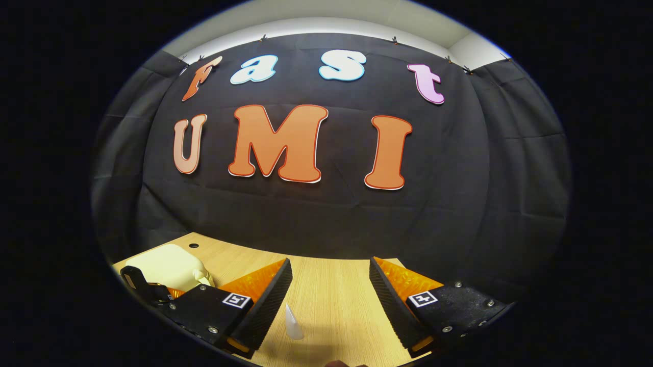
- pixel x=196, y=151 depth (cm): 50.6
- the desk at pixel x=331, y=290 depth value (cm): 45.0
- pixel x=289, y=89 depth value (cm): 49.4
